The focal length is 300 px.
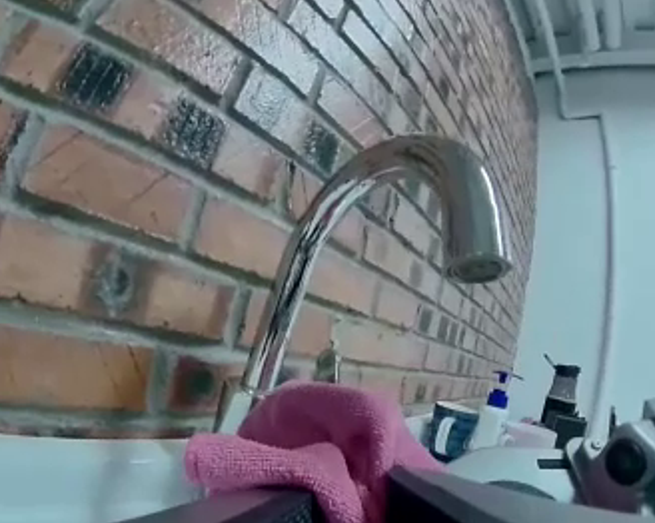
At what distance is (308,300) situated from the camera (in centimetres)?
30.7

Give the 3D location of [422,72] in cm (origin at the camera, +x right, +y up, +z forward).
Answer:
(15.2, 32.6, 47.5)

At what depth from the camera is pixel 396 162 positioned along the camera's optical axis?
0.474ft

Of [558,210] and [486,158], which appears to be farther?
[558,210]

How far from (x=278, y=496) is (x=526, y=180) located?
1.48 meters

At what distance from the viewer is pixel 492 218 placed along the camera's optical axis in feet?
0.31

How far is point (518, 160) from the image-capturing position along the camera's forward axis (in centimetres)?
104.2

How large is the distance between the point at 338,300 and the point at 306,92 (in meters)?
0.22

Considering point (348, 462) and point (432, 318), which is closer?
point (348, 462)

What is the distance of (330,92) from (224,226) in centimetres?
19.6

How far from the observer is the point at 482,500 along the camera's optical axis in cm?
5.7

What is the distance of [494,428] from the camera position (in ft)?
1.13

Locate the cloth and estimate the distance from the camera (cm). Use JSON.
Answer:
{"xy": [316, 470], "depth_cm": 8.1}

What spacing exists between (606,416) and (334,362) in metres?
1.41

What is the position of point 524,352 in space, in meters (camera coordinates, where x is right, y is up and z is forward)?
(0.925, -0.395, 1.194)

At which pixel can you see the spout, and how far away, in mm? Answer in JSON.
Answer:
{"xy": [330, 200], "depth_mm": 185}

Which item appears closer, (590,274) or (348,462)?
(348,462)

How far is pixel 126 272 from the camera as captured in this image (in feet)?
0.62

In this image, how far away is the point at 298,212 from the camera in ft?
0.97
